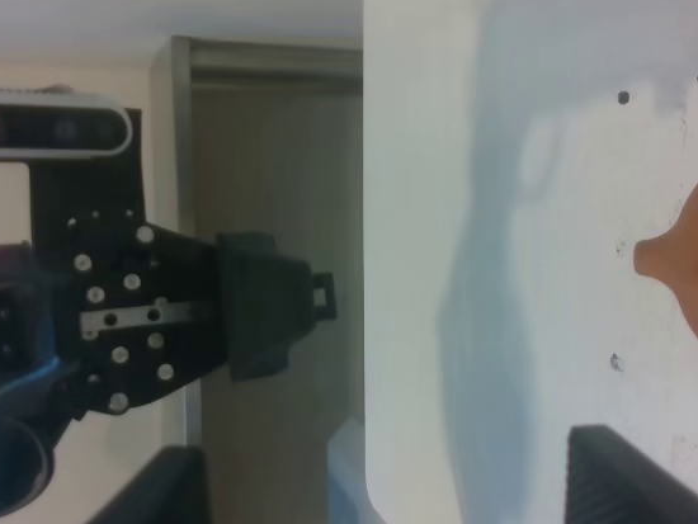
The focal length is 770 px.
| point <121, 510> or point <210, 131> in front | point <121, 510> |
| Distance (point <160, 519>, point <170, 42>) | 96 cm |
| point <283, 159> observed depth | 109 cm |
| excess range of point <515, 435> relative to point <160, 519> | 35 cm |
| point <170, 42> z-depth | 98 cm |
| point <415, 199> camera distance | 57 cm |
